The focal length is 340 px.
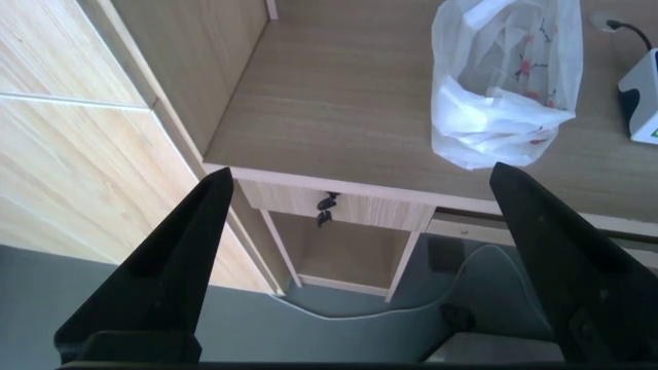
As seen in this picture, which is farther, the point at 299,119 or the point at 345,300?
the point at 345,300

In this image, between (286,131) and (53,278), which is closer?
(286,131)

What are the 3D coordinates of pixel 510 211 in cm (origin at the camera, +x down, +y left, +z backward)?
(0.6, -6.5, -12.1)

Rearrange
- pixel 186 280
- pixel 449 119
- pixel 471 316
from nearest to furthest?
pixel 186 280 → pixel 449 119 → pixel 471 316

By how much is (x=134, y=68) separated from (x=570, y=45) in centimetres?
51.9

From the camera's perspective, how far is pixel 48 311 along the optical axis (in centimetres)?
113.5

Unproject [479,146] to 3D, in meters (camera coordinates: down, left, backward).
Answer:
(-0.055, -0.174, -0.393)

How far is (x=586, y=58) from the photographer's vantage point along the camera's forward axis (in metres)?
0.546

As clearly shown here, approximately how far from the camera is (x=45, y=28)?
11.22 inches

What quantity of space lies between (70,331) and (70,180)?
1.947 feet

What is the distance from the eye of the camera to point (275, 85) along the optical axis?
0.529 metres

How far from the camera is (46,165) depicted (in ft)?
1.660

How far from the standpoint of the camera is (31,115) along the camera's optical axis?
395 millimetres

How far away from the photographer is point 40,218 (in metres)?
0.756

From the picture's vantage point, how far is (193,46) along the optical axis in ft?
1.322

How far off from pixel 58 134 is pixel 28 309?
1.099 m

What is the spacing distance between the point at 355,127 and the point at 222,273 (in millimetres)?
601

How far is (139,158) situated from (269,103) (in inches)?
7.72

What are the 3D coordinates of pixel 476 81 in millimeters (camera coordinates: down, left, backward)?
(-171, -222, -513)

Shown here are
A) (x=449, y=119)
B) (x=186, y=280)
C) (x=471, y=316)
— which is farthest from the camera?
(x=471, y=316)

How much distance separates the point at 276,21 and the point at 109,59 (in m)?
0.385

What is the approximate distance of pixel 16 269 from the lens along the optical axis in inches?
48.19

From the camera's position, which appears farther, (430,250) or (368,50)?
(430,250)
